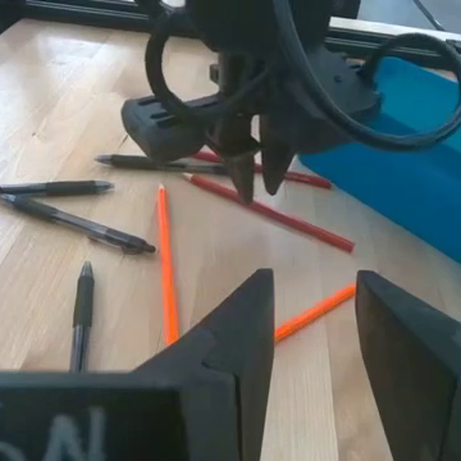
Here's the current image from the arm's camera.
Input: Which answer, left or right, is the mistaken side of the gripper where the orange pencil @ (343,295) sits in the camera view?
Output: Left.
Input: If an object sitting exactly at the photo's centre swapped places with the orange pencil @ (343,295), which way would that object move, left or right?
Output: Right.
